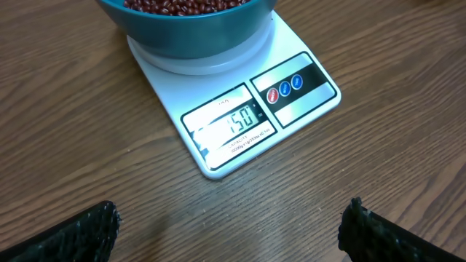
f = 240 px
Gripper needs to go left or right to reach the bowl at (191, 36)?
left
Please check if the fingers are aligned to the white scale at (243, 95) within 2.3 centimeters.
Yes.
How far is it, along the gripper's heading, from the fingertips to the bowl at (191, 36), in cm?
10.0
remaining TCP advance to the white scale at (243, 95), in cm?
13.7
